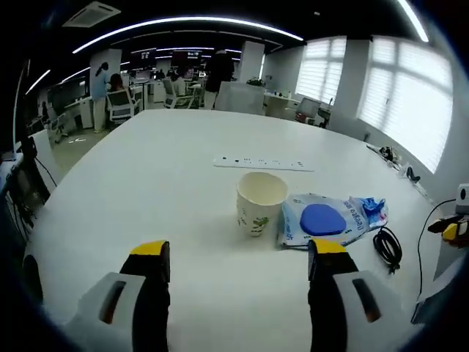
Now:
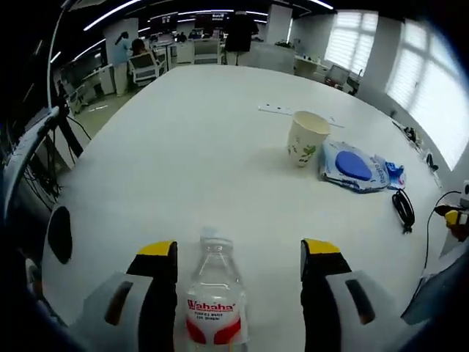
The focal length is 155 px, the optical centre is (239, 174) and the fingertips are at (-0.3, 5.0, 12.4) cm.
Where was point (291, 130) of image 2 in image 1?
[237, 199]
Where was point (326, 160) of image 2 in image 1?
[286, 224]
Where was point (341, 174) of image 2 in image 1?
[306, 236]
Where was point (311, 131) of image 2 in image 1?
[258, 204]
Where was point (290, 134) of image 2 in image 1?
[237, 204]
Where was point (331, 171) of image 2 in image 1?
[294, 235]
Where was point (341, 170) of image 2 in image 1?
[307, 231]
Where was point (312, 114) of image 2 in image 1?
[265, 174]
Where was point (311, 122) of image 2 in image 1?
[259, 190]
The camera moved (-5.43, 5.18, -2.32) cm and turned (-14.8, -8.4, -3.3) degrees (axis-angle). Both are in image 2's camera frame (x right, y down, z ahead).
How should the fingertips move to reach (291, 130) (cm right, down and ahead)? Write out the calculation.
Match in image 1: (237, 199)
Lens distortion: too large to triangulate
Estimated depth ≈ 23.0 cm
Right of the camera ≈ 8.3 cm
Down from the camera ≈ -7.0 cm
From the fingertips = (right, down, depth) − fingertips = (8.3, -7.0, 23.0) − (-0.3, 5.0, 12.4) = (8.6, -12.0, 10.6) cm
Between the fingers? no
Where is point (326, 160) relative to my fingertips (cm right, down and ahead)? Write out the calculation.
Match in image 1: (286, 224)
Lens distortion: too large to triangulate
Estimated depth ≈ 25.5 cm
Right of the camera ≈ 16.2 cm
Down from the camera ≈ -2.6 cm
From the fingertips = (right, down, depth) − fingertips = (16.2, -2.6, 25.5) − (-0.3, 5.0, 12.4) = (16.5, -7.6, 13.1) cm
Between the fingers? no
